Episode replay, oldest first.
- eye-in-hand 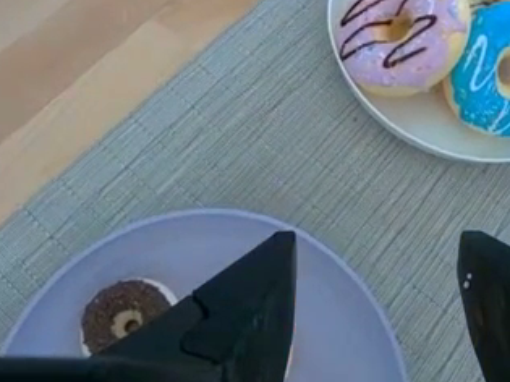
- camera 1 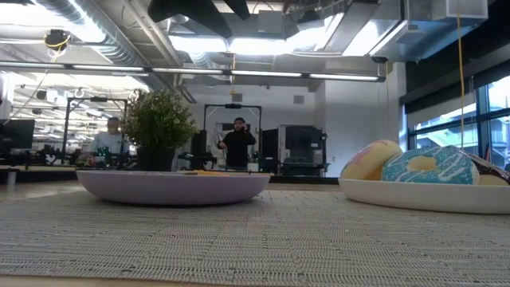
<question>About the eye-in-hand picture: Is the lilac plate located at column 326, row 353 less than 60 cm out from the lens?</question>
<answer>yep</answer>
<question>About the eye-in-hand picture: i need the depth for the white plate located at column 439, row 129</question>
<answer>about 31.9 cm</answer>
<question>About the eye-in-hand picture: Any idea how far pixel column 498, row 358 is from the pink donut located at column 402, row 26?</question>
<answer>about 26.7 cm</answer>
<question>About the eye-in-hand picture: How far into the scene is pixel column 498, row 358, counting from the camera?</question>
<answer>about 8.1 cm</answer>
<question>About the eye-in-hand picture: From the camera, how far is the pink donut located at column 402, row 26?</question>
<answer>about 30.9 cm</answer>
